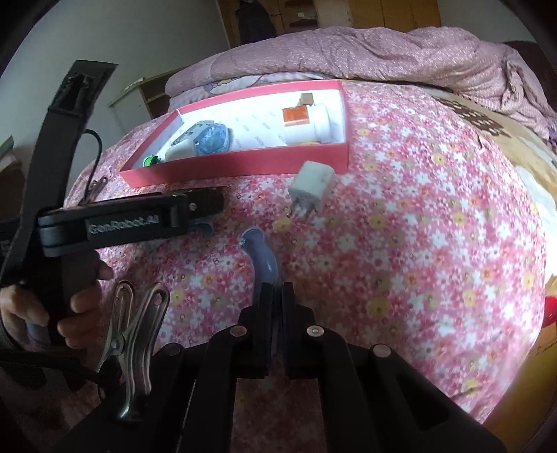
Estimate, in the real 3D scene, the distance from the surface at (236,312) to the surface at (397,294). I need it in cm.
10.2
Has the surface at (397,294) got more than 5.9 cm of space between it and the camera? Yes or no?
Yes.
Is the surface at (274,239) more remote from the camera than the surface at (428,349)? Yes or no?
Yes.
